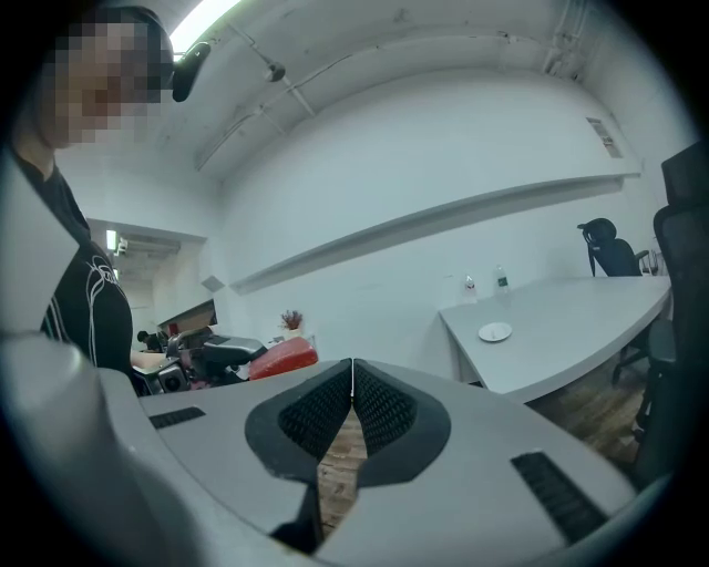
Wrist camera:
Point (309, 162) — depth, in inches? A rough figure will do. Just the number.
54
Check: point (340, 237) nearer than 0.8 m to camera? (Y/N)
N
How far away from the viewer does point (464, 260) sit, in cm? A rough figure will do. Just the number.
112
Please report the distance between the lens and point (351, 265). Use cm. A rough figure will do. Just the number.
139
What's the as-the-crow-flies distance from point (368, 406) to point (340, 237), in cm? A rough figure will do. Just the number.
125
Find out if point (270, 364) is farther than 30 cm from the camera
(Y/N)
N
